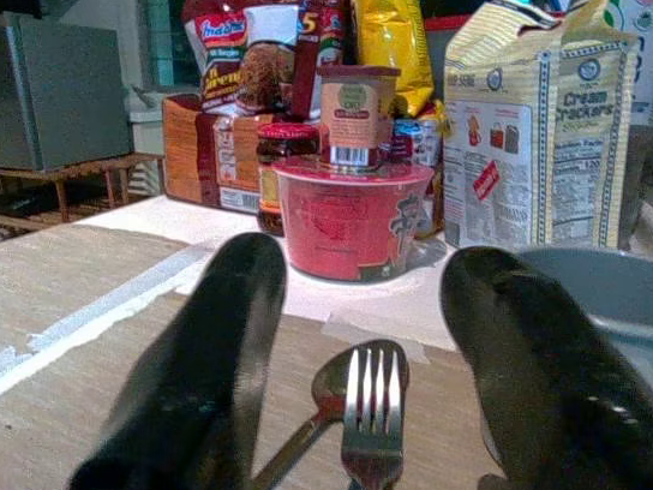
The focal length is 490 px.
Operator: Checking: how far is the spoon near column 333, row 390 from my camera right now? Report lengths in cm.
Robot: 23.1cm
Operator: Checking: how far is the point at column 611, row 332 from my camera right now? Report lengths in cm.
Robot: 14.6cm
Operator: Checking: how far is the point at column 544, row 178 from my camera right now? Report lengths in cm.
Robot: 33.2cm
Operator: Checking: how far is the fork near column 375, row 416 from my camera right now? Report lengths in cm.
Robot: 21.3cm
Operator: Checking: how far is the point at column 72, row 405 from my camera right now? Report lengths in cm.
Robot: 22.8cm
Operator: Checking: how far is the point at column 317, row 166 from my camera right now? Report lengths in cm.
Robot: 37.9cm
